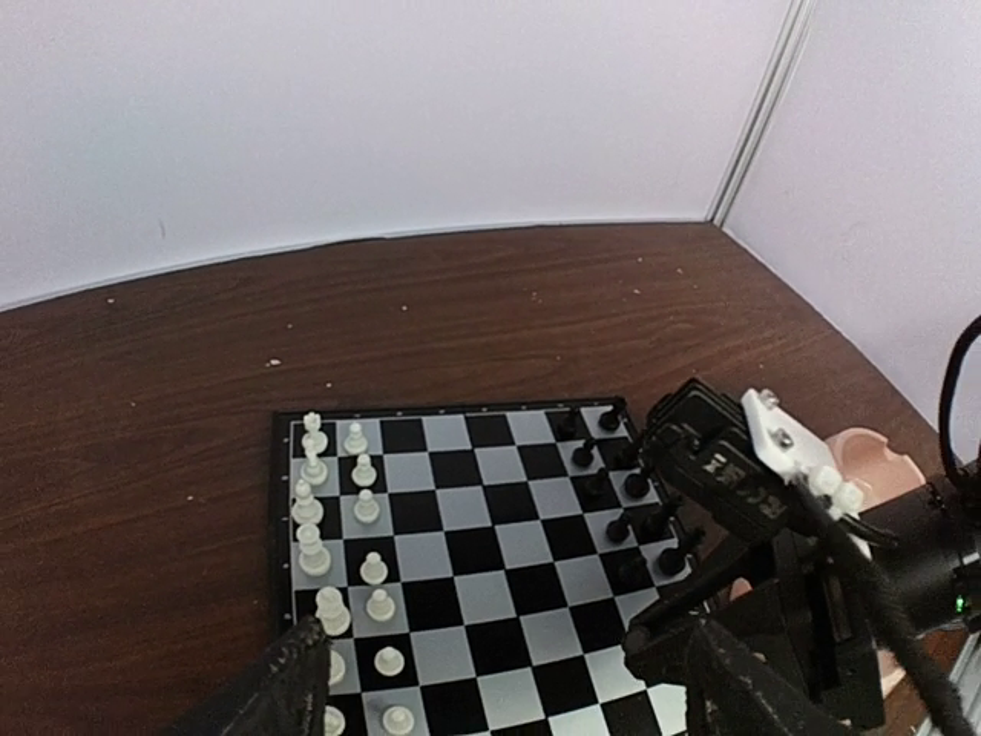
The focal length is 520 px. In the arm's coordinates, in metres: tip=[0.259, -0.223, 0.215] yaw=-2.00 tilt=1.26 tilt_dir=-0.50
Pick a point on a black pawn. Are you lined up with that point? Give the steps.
Black pawn: pixel (584, 453)
Where the gripper would land if lowered vertically: below the image
Gap right in the image ≈ 0.091 m
Gap up in the image ≈ 0.208 m
Image right, in the arm's axes = (cos(yaw), sin(yaw)) = (cos(-2.00), sin(-2.00)) = (-0.416, -0.909)
Image up, in the arm's axes = (-sin(yaw), cos(yaw)) = (0.909, -0.416)
Move = gap right * image right + gap up * image up = 0.091 * (-0.416, -0.909) + 0.208 * (0.909, -0.416) = (0.151, -0.169) m
Target = tip + move = (0.259, -0.223) + (0.151, -0.169) = (0.410, -0.392) m
Distance to move = sqrt(0.151^2 + (-0.169)^2) = 0.227 m
Lined up (within 0.02 m)? 0.227 >= 0.02, so no
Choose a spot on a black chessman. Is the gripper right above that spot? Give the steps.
Black chessman: pixel (672, 558)
Where the gripper would land if lowered vertically: below the image
Gap right in the image ≈ 0.147 m
Gap up in the image ≈ 0.124 m
Image right, in the arm's axes = (cos(yaw), sin(yaw)) = (cos(-2.00), sin(-2.00)) = (-0.416, -0.909)
Image up, in the arm's axes = (-sin(yaw), cos(yaw)) = (0.909, -0.416)
Move = gap right * image right + gap up * image up = 0.147 * (-0.416, -0.909) + 0.124 * (0.909, -0.416) = (0.052, -0.185) m
Target = tip + move = (0.259, -0.223) + (0.052, -0.185) = (0.311, -0.408) m
Distance to move = sqrt(0.052^2 + (-0.185)^2) = 0.192 m
Lined up (within 0.02 m)? 0.192 >= 0.02, so no
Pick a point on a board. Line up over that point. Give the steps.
Board: pixel (515, 606)
Where the gripper would land if lowered vertically: below the image
Gap right in the image ≈ 0.042 m
Gap up in the image ≈ 0.088 m
Image right, in the arm's axes = (cos(yaw), sin(yaw)) = (cos(-2.00), sin(-2.00)) = (-0.416, -0.909)
Image up, in the arm's axes = (-sin(yaw), cos(yaw)) = (0.909, -0.416)
Move = gap right * image right + gap up * image up = 0.042 * (-0.416, -0.909) + 0.088 * (0.909, -0.416) = (0.063, -0.075) m
Target = tip + move = (0.259, -0.223) + (0.063, -0.075) = (0.322, -0.298) m
Distance to move = sqrt(0.063^2 + (-0.075)^2) = 0.098 m
Lined up to begin with (within 0.02 m)? 0.098 >= 0.02, so no
